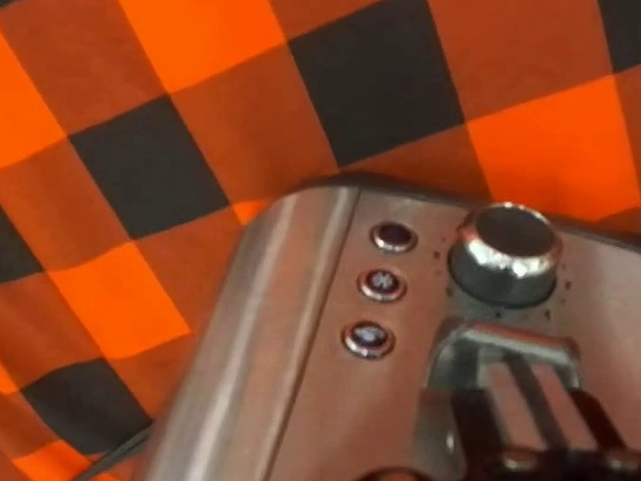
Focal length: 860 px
The round knob at [507, 253] lies at a distance from the metal lever at [515, 342] of about three centimetres.
To fit around the round knob, the fingers should spread three centimetres.
